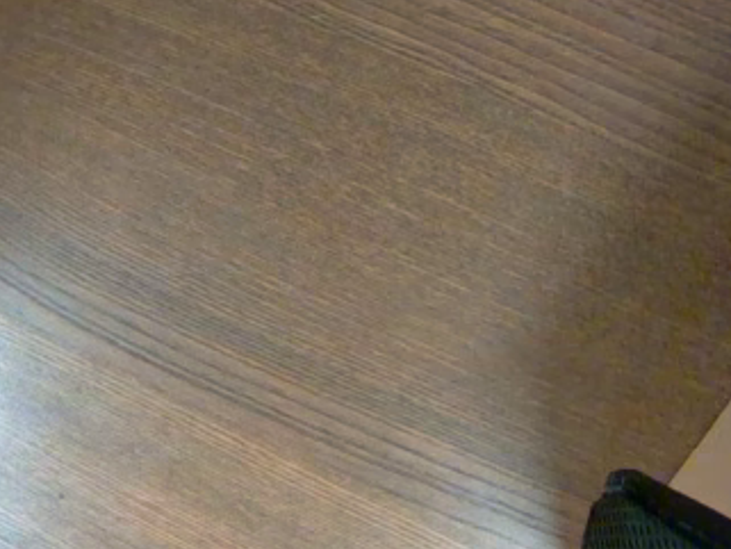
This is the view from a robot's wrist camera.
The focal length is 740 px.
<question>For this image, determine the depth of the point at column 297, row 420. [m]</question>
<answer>roughly 0.328 m</answer>
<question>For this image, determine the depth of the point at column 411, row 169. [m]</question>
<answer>roughly 0.303 m</answer>
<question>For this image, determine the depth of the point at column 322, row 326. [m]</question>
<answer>roughly 0.318 m</answer>
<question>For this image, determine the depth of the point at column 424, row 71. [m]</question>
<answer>roughly 0.295 m</answer>
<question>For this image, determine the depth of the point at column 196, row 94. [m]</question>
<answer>roughly 0.302 m</answer>
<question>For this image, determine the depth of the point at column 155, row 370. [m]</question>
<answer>roughly 0.328 m</answer>
